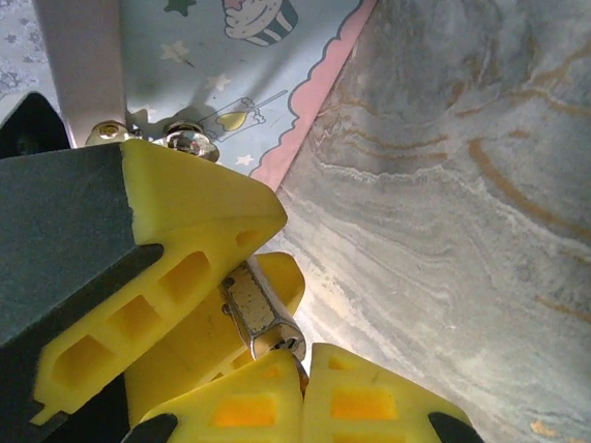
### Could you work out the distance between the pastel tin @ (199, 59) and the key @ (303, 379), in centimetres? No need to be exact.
Roughly 8 cm.

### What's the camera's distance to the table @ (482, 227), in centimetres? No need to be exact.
About 7 cm from the camera.

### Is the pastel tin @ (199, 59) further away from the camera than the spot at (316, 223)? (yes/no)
no

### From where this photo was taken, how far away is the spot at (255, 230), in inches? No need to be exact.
Its depth is about 3 in.

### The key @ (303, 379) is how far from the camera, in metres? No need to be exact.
The depth is 0.08 m.

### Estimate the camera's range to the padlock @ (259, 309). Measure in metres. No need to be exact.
Its depth is about 0.09 m.

